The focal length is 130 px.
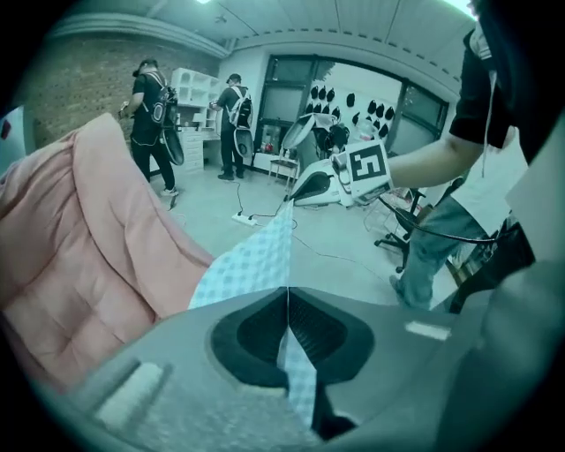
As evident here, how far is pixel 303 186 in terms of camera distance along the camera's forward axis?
0.280 metres

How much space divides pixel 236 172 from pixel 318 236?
189.4 centimetres

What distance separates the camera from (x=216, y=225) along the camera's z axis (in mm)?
1135

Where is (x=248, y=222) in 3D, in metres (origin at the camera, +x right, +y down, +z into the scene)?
(-0.341, 0.001, 1.250)

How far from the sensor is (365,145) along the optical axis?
6.85 inches

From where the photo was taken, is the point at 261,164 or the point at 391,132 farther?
the point at 261,164

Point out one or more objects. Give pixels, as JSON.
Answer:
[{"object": "fabric", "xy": [255, 261]}, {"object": "pink quilt", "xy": [79, 265]}]

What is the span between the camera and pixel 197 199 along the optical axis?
142.4 centimetres

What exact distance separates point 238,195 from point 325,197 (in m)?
1.620

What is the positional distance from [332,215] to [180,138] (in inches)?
105.45

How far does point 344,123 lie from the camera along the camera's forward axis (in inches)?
78.54

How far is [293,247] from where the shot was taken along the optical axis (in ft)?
3.700

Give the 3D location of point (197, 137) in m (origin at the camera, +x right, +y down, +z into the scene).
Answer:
(-1.504, -1.466, 1.848)

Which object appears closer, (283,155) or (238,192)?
(238,192)

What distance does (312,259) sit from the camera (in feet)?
3.460

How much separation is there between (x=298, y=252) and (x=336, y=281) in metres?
0.376

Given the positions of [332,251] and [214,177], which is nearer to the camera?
[332,251]

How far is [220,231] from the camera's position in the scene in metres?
1.078
